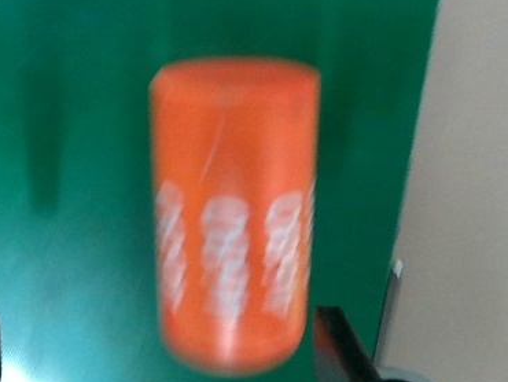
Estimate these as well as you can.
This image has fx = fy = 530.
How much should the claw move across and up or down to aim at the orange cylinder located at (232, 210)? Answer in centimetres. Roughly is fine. 2 cm right, then 4 cm up
